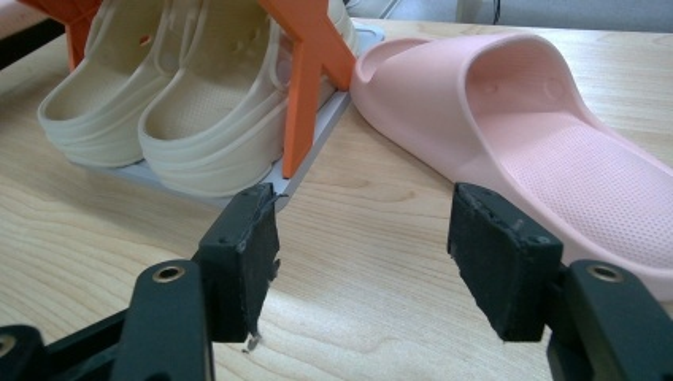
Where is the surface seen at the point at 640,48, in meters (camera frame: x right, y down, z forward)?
(0.270, -0.126, 0.304)

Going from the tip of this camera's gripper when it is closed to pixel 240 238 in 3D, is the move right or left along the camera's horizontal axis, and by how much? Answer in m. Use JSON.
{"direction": "left", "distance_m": 0.029}

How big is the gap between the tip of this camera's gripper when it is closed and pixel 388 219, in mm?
119

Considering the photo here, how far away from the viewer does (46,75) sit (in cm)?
44.2

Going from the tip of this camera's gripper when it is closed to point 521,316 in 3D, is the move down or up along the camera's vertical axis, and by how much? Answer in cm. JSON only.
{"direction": "down", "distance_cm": 2.1}

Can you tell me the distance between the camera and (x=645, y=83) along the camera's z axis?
275 millimetres

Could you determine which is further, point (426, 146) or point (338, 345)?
point (426, 146)

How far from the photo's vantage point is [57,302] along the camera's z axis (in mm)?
223

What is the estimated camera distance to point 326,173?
10.30 inches

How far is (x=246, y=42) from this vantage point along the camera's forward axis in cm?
33.2

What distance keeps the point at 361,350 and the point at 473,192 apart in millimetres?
120

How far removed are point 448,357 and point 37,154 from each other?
1.312ft

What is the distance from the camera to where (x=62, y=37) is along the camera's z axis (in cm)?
52.1

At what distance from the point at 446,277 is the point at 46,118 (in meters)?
0.305

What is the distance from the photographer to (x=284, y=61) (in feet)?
0.771

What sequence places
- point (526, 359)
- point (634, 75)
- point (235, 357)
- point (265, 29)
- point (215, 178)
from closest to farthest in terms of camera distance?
point (526, 359)
point (235, 357)
point (215, 178)
point (634, 75)
point (265, 29)

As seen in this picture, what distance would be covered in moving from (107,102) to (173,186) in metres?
0.088

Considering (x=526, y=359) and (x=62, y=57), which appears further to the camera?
(x=62, y=57)

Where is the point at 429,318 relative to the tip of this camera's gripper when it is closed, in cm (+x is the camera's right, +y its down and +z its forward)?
(4.1, 6.2, 7.2)

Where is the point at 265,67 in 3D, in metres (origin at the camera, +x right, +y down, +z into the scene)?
(-0.047, -0.083, 0.232)

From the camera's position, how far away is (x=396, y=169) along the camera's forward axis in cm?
25.5

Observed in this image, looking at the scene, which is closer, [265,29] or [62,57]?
[265,29]

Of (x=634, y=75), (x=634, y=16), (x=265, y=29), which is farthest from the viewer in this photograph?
(x=634, y=16)

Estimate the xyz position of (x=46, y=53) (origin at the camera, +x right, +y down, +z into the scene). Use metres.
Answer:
(-0.412, -0.196, 0.489)

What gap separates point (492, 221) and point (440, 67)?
14.7cm

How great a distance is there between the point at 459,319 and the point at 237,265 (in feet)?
0.491

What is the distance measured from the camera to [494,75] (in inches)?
10.30
